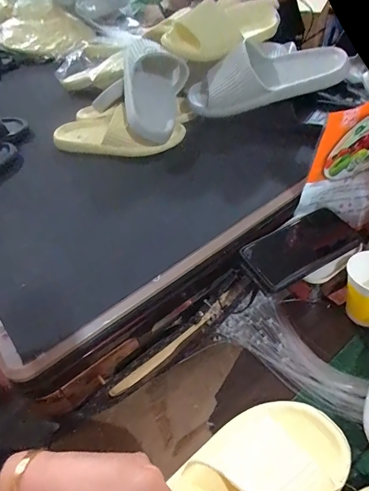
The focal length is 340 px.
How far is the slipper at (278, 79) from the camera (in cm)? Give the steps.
Edge pixels: (187, 96), (344, 51)
Physical size across the line of sight ≈ 29.7 cm
Apparent size = sqrt((344 - 187)^2 + (96 - 51)^2) = 163 px
Depth = focal length * physical size / apparent size = 340 * 29.7 / 163 = 62.0 cm
